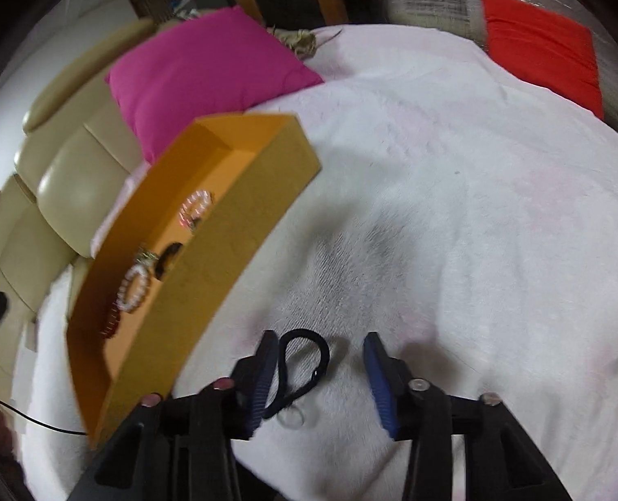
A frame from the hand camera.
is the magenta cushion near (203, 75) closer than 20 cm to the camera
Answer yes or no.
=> No
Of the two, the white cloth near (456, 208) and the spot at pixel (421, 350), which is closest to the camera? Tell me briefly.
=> The spot at pixel (421, 350).
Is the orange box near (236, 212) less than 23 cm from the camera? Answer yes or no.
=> Yes
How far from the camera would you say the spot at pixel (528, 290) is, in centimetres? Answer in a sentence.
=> That's 12.0 cm.
